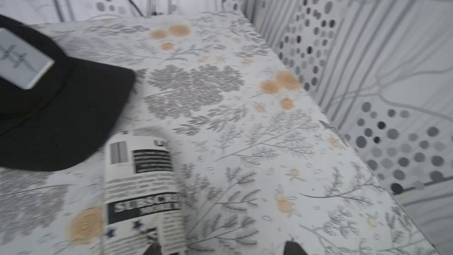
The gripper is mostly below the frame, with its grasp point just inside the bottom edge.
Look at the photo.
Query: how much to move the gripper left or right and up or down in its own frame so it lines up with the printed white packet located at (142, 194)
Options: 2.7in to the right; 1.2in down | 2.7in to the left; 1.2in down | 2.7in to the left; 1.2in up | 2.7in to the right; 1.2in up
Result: 2.7in to the left; 1.2in down
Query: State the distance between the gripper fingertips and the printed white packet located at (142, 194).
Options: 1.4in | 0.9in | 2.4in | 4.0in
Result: 4.0in
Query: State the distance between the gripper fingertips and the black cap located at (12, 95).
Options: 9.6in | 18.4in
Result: 9.6in
